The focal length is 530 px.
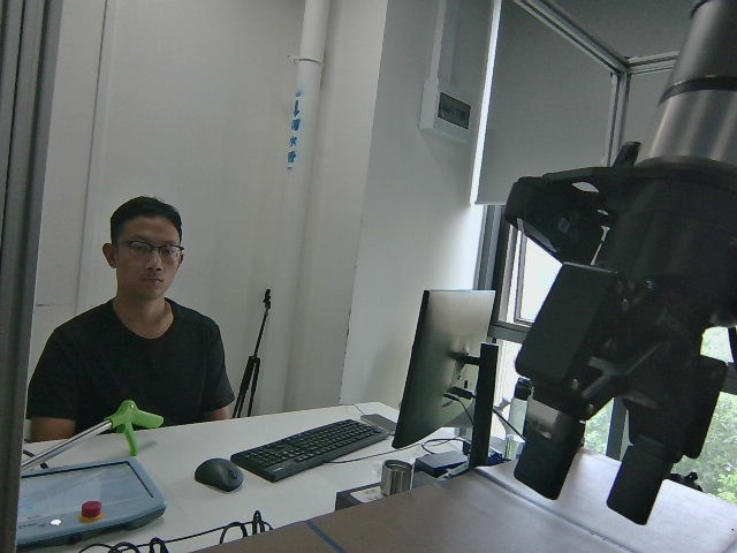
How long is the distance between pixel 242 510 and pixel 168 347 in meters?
0.58

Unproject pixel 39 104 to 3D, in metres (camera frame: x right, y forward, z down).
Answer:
(-0.299, 0.484, -0.159)

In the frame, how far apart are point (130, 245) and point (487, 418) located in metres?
0.96

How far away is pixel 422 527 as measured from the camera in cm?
81.4

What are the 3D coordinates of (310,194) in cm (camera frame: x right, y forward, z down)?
(-29.2, 267.5, -42.3)

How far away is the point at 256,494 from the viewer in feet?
3.48

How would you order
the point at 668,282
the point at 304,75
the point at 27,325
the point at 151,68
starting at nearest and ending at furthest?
the point at 668,282, the point at 27,325, the point at 151,68, the point at 304,75

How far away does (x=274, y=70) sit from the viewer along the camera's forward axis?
2788 millimetres

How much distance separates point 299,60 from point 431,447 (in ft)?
6.53

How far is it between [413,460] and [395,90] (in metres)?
1.76

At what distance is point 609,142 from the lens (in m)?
1.30

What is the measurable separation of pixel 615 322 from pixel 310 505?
921 mm

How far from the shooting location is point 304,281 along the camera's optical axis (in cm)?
268.9

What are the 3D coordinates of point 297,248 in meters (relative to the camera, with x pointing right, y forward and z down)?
(-0.357, 2.693, -0.154)

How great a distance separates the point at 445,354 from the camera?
114.8cm

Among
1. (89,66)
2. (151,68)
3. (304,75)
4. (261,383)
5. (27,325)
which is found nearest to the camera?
(27,325)

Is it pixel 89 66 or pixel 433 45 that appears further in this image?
pixel 433 45

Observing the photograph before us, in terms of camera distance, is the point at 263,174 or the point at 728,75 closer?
the point at 728,75

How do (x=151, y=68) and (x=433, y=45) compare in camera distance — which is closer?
(x=151, y=68)

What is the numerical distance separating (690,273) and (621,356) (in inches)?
2.06

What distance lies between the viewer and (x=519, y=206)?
32.8cm

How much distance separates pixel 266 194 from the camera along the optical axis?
2.84m

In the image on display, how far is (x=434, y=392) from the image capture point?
3.737 feet
